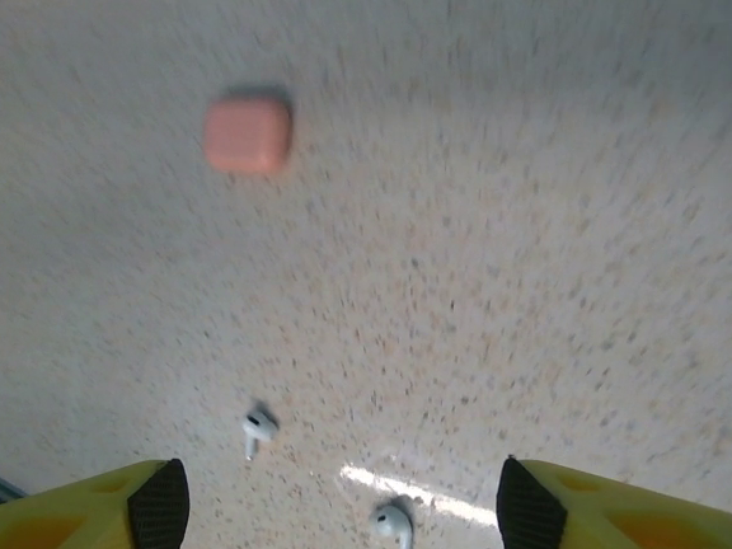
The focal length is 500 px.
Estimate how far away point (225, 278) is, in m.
0.33
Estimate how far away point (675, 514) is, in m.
0.07
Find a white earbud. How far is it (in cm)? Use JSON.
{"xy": [389, 522], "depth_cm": 26.1}
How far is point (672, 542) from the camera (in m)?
0.07
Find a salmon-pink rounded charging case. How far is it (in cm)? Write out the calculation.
Location: (248, 130)
Edge pixels: (247, 98), (247, 173)
Apparent size = 173 - 98 = 75 px
Real size ≈ 4.2 cm
Depth = focal length × real size / apparent size = 500 × 4.2 / 75 = 28.0 cm
